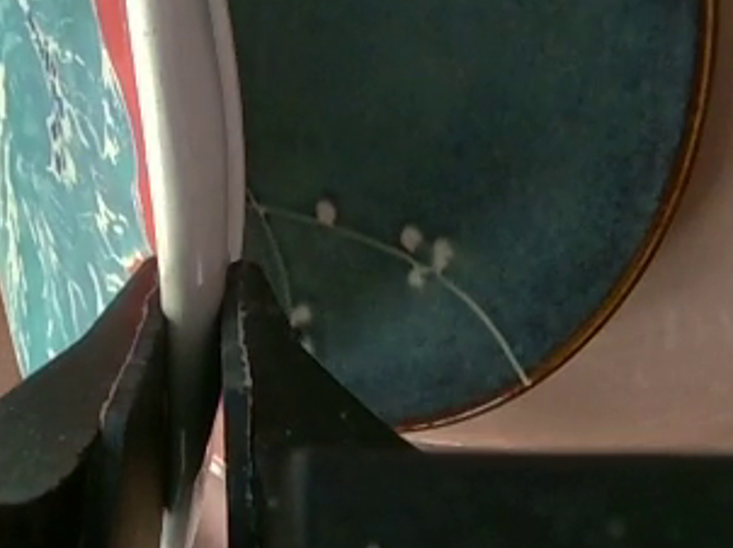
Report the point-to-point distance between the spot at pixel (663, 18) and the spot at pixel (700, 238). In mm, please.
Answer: around 55 mm
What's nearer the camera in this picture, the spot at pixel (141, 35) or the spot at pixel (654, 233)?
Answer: the spot at pixel (141, 35)
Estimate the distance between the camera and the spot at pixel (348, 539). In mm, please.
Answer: around 40 mm
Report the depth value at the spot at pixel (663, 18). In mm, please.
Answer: around 180 mm
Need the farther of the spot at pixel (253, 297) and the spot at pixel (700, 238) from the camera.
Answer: the spot at pixel (700, 238)
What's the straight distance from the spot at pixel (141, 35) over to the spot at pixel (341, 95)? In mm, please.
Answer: around 137 mm
